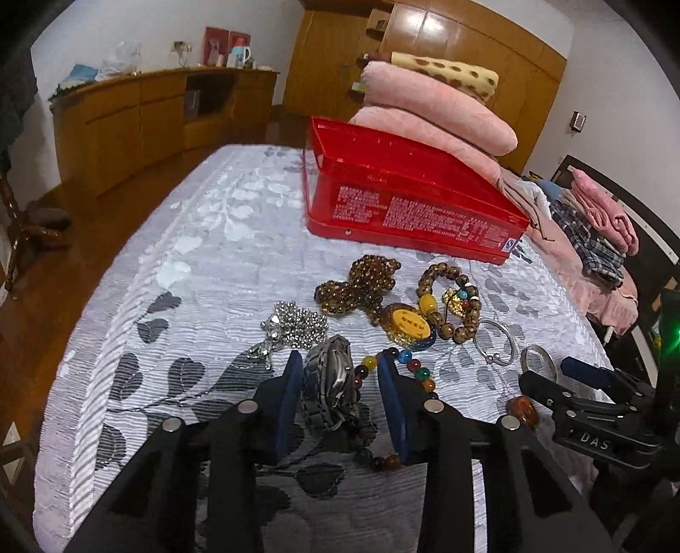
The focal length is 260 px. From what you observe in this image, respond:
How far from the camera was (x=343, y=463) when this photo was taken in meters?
0.10

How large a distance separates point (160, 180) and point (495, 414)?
5.245 ft

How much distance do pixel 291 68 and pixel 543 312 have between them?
163.37 inches

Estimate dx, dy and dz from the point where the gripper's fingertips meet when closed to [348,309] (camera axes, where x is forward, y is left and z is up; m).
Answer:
(0.027, -0.005, 0.023)

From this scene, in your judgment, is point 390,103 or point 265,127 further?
point 265,127

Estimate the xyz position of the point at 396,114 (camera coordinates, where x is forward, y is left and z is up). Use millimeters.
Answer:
(780, -206, 638)

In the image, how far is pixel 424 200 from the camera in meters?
0.20

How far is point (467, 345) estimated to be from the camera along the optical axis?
0.17m

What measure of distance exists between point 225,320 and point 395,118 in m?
0.95

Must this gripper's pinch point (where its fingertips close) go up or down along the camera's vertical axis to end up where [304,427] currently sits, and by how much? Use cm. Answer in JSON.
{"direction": "down", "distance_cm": 2.8}

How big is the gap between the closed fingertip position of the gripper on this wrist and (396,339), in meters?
0.04

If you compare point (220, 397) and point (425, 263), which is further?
point (425, 263)

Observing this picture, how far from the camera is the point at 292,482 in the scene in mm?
87

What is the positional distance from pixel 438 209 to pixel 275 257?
142mm

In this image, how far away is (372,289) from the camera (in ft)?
0.55

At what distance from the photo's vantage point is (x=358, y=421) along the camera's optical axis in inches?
4.50

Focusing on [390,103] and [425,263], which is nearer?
[425,263]

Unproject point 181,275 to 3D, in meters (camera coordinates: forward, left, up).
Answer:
(0.148, 0.103, 0.009)

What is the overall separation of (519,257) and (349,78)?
366.5 centimetres

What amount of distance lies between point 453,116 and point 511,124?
2.77 meters

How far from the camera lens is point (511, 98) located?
203.0 centimetres

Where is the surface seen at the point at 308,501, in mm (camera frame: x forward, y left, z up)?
(82, 13, -88)

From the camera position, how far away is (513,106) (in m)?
2.09

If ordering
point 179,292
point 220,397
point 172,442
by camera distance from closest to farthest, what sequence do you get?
point 172,442 < point 220,397 < point 179,292

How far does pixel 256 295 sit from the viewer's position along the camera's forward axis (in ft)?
0.51

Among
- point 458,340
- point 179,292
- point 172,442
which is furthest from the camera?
point 458,340

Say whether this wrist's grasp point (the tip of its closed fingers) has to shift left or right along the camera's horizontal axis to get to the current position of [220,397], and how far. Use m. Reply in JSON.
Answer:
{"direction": "left", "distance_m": 0.056}
